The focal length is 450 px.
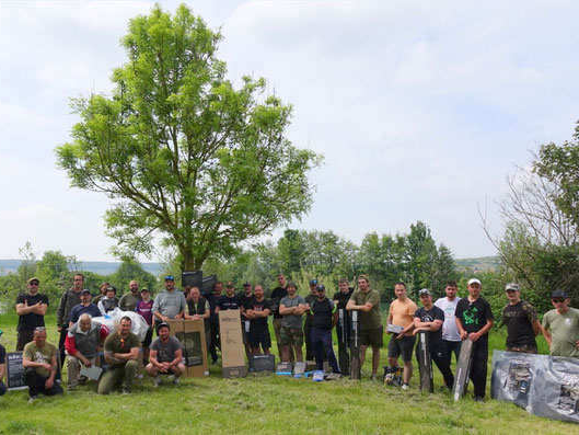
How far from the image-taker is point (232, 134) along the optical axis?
1263 centimetres

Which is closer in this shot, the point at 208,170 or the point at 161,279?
the point at 208,170

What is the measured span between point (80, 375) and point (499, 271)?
49.9ft

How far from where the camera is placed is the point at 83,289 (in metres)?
8.19

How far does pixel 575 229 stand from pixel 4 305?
3581cm

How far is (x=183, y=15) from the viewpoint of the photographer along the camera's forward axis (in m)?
12.0

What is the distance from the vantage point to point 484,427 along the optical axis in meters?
5.77

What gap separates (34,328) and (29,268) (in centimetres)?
3291

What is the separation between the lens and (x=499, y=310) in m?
16.5

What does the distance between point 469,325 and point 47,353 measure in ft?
22.4

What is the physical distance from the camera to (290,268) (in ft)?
208

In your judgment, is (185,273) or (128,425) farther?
(185,273)

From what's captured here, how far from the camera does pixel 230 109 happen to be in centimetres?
1197

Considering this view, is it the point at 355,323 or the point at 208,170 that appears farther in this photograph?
the point at 208,170

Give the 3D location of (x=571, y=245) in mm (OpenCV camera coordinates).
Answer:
(9306, 939, 15314)

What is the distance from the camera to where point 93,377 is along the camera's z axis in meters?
7.57

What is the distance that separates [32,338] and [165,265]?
29150mm

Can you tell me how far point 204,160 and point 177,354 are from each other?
20.3ft

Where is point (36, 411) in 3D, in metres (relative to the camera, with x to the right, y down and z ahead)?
(-3.44, 2.64, 6.05)

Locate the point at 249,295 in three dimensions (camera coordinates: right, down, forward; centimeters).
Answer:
(-90, 171, 993)

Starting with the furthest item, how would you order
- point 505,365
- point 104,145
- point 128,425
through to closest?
point 104,145
point 505,365
point 128,425

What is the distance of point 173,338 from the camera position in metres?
8.08

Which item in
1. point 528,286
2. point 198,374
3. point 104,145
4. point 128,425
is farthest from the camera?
point 528,286
